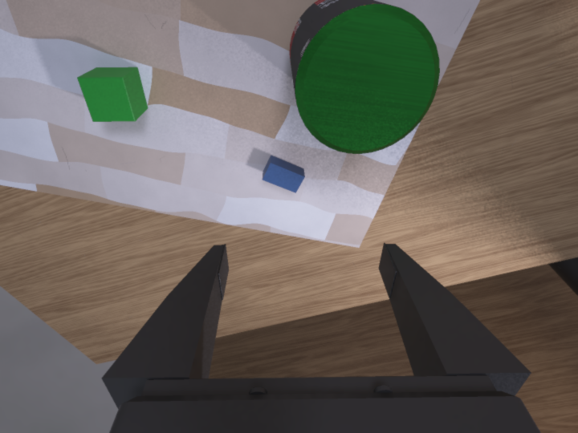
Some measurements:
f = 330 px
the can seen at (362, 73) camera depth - 16.5 centimeters
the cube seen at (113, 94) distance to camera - 24.2 centimeters
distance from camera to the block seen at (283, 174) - 30.3 centimeters
